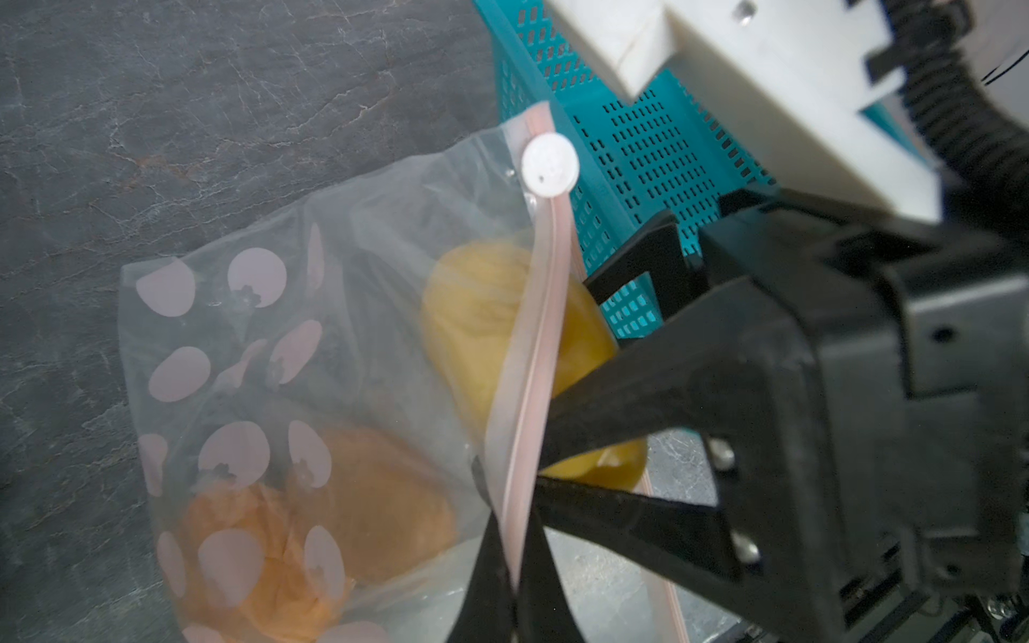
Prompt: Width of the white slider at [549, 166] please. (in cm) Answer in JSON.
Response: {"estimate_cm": 1.6}

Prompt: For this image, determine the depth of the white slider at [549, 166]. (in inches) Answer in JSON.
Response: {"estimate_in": 3.8}

